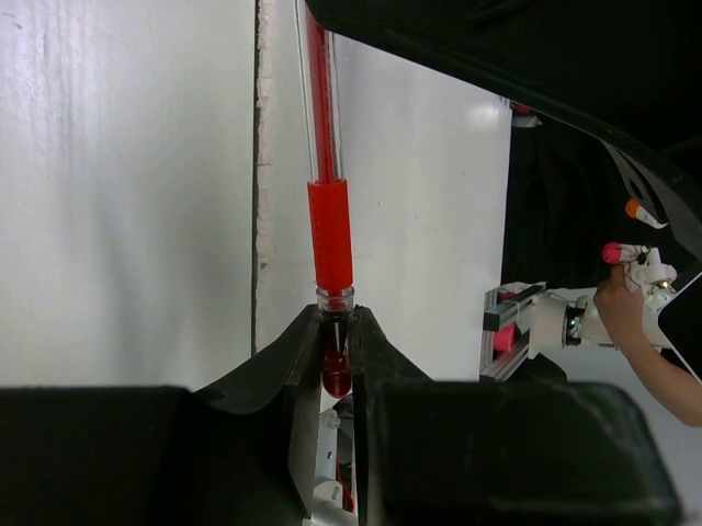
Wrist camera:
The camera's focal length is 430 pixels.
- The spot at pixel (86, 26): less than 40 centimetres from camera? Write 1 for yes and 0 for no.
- 1
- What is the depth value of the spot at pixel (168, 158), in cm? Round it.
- 23 centimetres
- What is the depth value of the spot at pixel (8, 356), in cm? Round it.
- 18 centimetres
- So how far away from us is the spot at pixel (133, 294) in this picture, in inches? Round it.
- 9 inches
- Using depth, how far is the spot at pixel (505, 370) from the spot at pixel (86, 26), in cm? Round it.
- 80 centimetres
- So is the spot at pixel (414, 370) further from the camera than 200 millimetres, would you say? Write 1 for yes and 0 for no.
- 0
